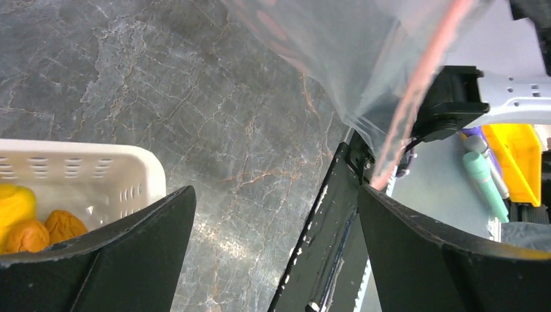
(1) Is the white basket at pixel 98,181 left or right of the robot hand?
Solution: Left
(2) How far does the hand need to go straight ahead to be even with the white basket?
Solution: Approximately 3.8 cm
(3) How close are the fingertips to the yellow fruit at pixel 27,235, distance-wise?
Solution: Approximately 14.3 cm
